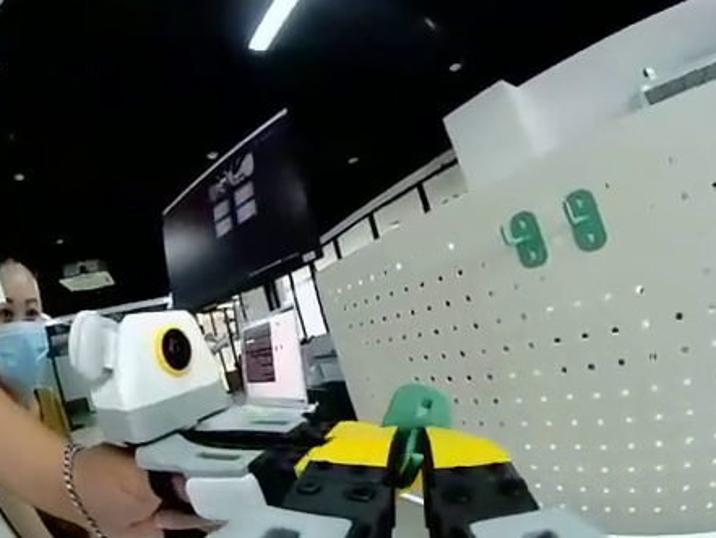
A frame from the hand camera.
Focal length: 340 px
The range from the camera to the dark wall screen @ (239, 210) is 78.2 cm.
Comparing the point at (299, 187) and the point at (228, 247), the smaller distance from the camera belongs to the point at (299, 187).
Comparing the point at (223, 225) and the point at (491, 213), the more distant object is the point at (223, 225).
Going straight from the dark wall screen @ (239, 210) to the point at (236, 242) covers 7.7 cm.
